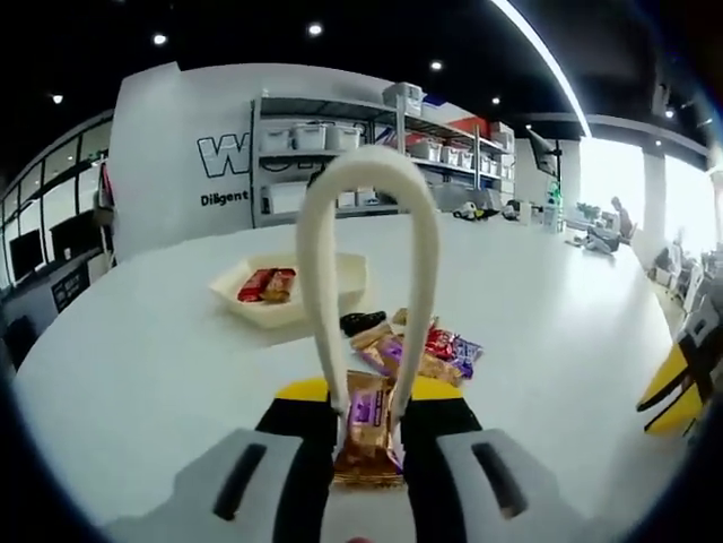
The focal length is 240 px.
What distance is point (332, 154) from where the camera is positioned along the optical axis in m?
1.916

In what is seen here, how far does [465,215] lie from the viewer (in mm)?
1063

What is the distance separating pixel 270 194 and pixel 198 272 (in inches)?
68.59

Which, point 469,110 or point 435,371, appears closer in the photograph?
point 435,371

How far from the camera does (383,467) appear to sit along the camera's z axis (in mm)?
92

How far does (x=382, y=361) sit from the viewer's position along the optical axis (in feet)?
0.542

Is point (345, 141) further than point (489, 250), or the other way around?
point (345, 141)

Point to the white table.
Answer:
[147, 373]

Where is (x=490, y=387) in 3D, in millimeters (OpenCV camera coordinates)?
(92, 85, 144)

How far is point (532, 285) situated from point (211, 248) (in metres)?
0.781

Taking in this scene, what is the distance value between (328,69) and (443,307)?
10.351 ft

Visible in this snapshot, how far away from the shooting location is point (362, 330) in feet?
0.700

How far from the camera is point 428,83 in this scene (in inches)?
107.40

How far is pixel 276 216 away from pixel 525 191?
4.852 meters

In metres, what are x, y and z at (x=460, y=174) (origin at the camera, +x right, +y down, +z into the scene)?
(1.490, -1.549, 3.358)

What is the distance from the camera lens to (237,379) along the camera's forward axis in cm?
15.3

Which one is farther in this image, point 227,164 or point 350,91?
point 350,91

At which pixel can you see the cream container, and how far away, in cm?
[343, 282], 31.9 cm

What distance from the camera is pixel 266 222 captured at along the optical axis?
2.088 meters
